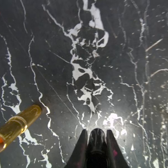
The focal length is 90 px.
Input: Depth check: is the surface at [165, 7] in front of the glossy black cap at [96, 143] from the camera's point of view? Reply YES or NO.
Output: NO
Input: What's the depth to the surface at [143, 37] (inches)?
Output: 4.7in
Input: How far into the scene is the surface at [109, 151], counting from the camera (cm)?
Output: 6.2cm
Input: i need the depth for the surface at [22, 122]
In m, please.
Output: 0.111m
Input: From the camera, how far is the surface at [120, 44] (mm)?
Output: 123mm
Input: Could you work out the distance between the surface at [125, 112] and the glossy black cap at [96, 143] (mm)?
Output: 82mm
